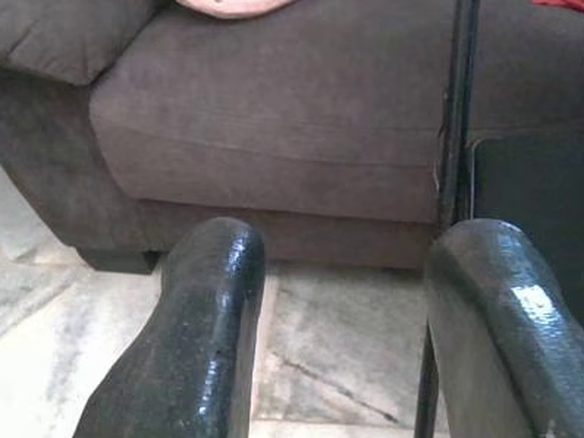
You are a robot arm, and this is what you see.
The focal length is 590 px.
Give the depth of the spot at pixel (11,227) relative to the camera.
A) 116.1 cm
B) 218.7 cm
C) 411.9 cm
A
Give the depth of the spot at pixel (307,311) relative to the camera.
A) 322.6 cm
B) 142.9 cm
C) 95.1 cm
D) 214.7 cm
C
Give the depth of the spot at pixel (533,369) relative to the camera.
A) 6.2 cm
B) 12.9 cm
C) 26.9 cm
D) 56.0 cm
A
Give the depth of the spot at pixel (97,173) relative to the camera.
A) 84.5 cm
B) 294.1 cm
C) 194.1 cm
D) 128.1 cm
A
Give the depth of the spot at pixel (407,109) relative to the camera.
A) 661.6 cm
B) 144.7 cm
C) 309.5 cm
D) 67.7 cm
D
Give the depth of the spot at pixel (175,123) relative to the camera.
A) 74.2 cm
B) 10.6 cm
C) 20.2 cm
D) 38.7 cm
A
